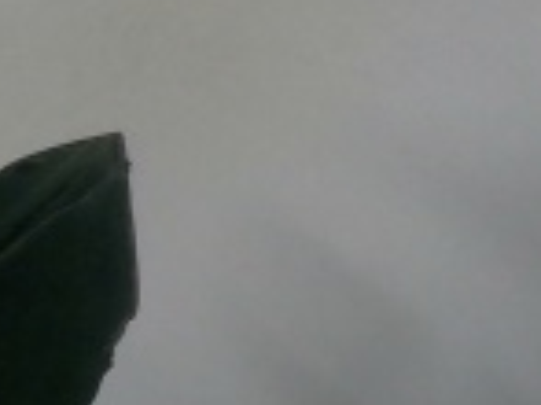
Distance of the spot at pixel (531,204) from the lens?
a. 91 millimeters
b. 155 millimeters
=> b
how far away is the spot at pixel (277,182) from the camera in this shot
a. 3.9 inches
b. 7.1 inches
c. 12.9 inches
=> b
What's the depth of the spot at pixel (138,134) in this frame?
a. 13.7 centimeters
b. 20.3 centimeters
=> b
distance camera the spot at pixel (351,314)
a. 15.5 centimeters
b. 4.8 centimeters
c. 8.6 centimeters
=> a
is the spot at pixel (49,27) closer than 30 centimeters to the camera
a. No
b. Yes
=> b
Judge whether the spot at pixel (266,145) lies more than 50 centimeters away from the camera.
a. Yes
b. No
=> b
